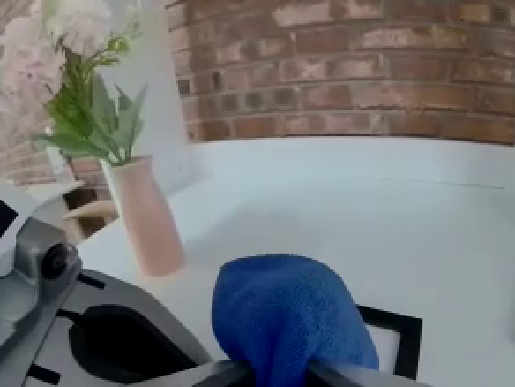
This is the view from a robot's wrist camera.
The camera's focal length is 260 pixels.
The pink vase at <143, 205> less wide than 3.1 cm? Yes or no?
No.
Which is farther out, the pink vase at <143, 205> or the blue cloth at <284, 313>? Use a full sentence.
Of the pink vase at <143, 205> and the blue cloth at <284, 313>, the more remote from the camera is the pink vase.
